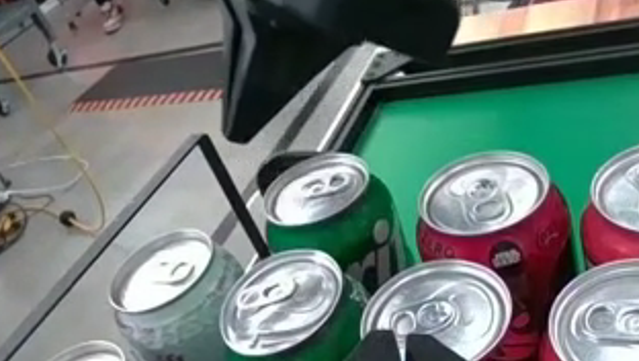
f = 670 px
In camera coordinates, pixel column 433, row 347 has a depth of 94 mm.
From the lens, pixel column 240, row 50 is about 308 mm away.
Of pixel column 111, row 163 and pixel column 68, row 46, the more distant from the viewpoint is pixel column 68, row 46.
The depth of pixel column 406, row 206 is 563 mm.
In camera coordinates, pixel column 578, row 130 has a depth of 561 mm.
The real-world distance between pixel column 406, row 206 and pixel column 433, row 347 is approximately 472 mm.
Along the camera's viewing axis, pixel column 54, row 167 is 3155 mm out.
